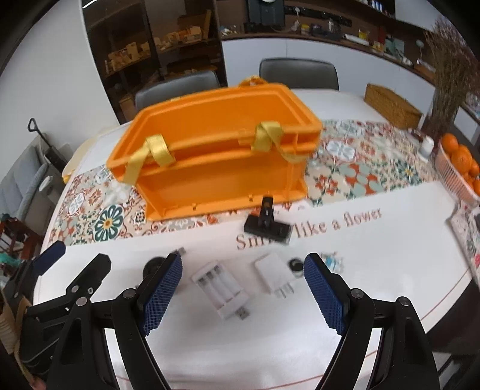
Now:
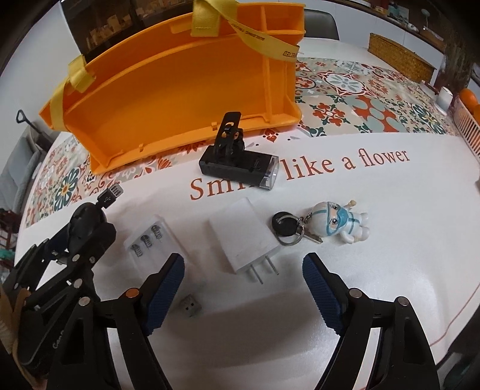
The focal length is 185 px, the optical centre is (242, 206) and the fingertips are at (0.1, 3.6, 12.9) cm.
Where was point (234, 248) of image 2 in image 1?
[271, 279]
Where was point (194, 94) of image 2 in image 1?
[241, 178]
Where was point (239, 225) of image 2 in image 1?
[273, 266]
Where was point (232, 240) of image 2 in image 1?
[269, 275]
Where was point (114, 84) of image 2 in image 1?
[189, 167]
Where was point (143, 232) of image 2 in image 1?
[208, 271]
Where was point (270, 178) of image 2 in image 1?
[288, 239]
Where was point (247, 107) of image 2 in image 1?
[273, 185]
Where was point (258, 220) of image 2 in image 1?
[284, 264]
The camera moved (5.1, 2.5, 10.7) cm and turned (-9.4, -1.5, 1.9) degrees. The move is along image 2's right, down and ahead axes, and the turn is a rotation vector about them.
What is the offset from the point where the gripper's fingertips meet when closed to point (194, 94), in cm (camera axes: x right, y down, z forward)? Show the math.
Same point in image 1: (241, 178)
Lens distortion: too large to triangulate
Depth by eye ≈ 15.2 cm
Right of the camera ≈ -4.7 cm
Down from the camera ≈ -10.9 cm
From the fingertips = (right, down, depth) − fingertips = (-4.7, -10.9, 15.2) − (0.1, 3.6, 12.9) = (-4.8, -14.5, 2.3) cm
If I closed now, would that point be between the fingertips? no
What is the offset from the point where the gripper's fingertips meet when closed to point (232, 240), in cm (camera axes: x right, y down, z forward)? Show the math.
Same point in image 1: (269, 275)
Lens distortion: too large to triangulate
Depth by eye ≈ 12.6 cm
Right of the camera = (x − centre x) × depth / focal length = (232 − 242) × 12.6 / 185 = -0.7 cm
Down from the camera = (y − centre y) × depth / focal length = (240 − 206) × 12.6 / 185 = 2.3 cm
From the fingertips = (right, down, depth) − fingertips = (-0.7, 2.3, 12.6) − (0.1, 3.6, 12.9) = (-0.8, -1.3, -0.3) cm
If I closed now, would that point be between the fingertips? maybe
